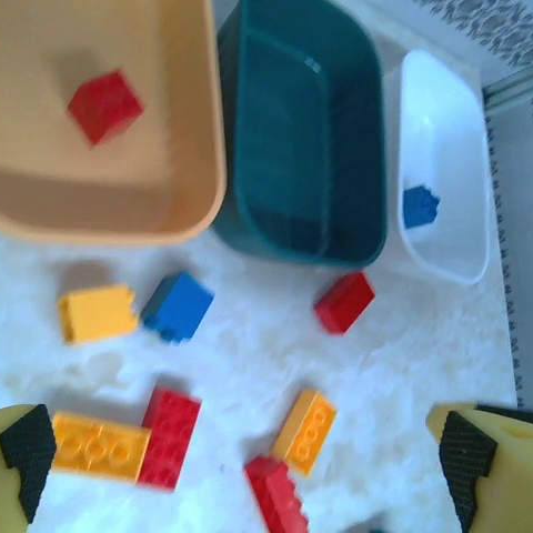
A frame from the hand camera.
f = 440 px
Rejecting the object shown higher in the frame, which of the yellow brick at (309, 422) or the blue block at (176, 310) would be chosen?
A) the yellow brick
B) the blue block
A

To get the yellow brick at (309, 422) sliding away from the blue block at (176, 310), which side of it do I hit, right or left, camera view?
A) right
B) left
B

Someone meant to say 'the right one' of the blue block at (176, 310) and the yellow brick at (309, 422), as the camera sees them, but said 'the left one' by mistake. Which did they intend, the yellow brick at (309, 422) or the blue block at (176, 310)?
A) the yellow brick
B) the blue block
A

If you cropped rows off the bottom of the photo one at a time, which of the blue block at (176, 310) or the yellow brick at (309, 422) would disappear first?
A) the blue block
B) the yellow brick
B

